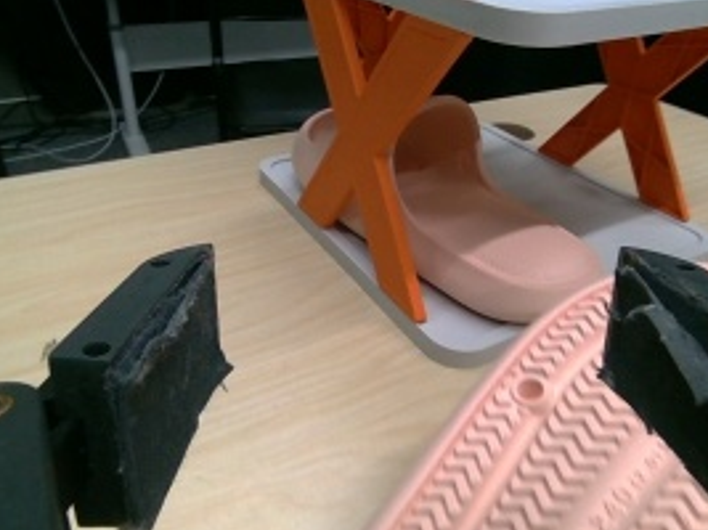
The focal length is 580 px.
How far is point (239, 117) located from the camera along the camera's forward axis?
1.175 metres

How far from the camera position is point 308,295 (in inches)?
13.47

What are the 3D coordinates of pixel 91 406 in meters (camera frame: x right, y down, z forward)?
(-0.030, 0.016, 0.066)

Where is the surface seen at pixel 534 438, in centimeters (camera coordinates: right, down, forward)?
(5.3, 5.1, 16.9)

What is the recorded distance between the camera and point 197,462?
0.245 meters

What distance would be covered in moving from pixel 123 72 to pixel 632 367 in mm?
2057

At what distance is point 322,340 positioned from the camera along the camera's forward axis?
1.020ft

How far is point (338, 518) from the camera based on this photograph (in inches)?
8.92

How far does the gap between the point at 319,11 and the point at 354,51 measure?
0.122ft

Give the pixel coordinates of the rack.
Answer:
[369, 133]

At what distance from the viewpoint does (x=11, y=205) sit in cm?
41.6

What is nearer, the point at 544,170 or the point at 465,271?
the point at 465,271

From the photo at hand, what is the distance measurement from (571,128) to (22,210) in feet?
1.397

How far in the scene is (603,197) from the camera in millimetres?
439

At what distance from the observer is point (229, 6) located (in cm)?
104.1

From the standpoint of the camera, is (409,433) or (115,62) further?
(115,62)

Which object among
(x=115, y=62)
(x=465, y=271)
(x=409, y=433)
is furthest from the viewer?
(x=115, y=62)

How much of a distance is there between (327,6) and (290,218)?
15.5 centimetres
